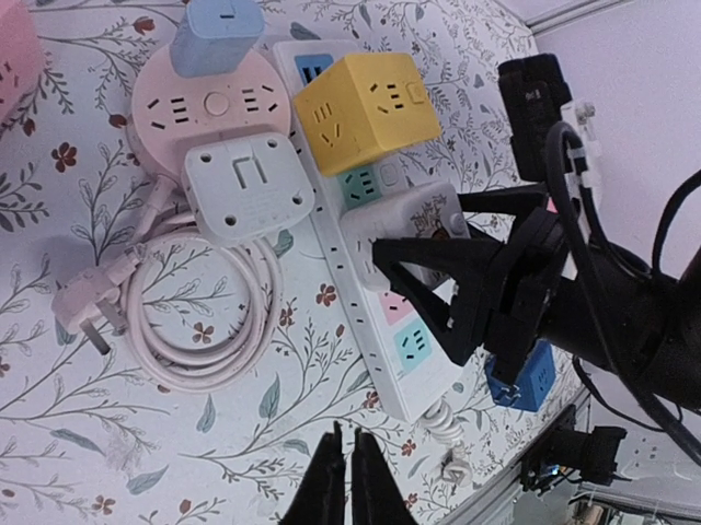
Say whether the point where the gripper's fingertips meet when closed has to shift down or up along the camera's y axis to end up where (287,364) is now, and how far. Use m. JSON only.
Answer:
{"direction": "down", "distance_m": 0.021}

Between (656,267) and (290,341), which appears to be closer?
(656,267)

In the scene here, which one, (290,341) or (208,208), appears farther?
(290,341)

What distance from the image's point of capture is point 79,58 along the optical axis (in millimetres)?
168

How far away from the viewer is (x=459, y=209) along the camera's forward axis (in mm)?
225

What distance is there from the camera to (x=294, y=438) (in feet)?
0.800

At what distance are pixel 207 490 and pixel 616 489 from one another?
2.734 feet

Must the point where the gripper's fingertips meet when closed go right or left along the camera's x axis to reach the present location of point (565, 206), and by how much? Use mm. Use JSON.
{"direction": "right", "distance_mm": 66}

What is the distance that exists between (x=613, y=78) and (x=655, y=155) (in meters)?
0.168

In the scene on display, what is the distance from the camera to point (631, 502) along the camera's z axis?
1.684 ft

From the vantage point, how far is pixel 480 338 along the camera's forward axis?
0.533 ft

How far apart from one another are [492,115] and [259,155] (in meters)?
0.359

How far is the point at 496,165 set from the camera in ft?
1.398

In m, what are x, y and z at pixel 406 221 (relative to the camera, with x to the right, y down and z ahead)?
(0.033, -0.020, 0.205)

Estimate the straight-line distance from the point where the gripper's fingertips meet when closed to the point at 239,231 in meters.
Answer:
0.117

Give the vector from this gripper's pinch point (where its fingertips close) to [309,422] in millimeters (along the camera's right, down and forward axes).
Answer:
(-28, 68, 159)

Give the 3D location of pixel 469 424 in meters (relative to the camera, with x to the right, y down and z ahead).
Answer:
(0.133, 0.183, 0.366)

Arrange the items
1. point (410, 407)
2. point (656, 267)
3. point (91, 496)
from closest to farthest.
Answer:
point (656, 267)
point (91, 496)
point (410, 407)

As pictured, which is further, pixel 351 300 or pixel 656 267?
pixel 351 300

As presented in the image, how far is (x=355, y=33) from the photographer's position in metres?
0.303

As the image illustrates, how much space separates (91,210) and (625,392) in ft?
2.843

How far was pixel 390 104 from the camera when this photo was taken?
0.642 feet

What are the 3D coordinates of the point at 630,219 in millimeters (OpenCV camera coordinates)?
(513, -70, 543)

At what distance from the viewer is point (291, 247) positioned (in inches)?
10.01

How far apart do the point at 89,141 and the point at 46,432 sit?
0.171 metres

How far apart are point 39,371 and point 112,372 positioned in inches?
1.75

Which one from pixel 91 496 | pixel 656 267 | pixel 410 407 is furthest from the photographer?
pixel 410 407
